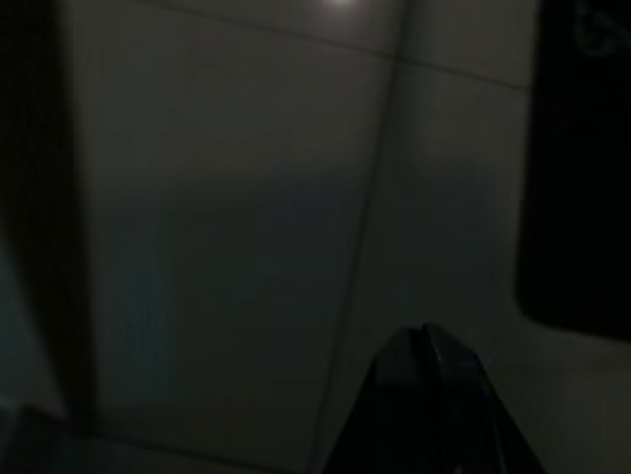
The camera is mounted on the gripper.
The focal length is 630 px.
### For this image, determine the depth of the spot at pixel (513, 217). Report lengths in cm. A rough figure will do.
Looks like 80 cm.

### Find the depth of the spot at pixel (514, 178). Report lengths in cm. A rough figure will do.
I'd estimate 83 cm.

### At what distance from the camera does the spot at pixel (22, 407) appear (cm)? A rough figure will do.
Roughly 59 cm from the viewpoint.

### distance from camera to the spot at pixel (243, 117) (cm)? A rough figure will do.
86 cm, roughly.

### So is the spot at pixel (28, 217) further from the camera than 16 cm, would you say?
yes

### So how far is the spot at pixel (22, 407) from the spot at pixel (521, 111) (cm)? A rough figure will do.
Around 71 cm, point to point.

